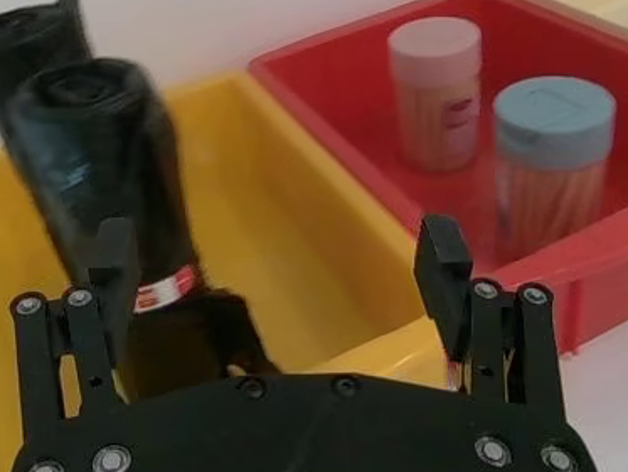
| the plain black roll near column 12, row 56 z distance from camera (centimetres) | 24 |
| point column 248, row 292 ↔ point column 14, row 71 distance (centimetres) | 18 |
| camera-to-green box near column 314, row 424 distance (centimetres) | no green box visible |
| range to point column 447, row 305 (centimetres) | 16 |
